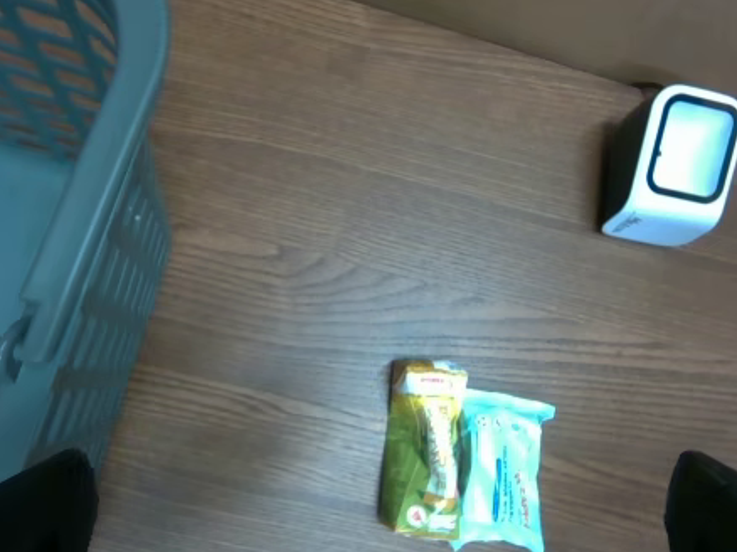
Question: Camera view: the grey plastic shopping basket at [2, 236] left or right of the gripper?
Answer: Looks like left.

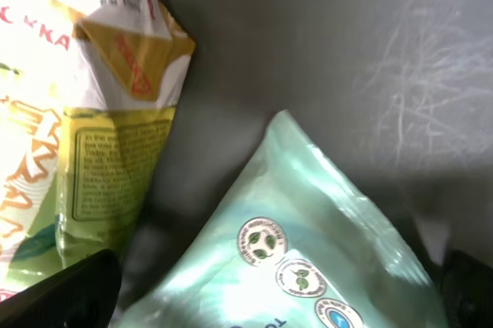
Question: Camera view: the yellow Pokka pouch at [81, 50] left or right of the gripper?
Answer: Looks like left.

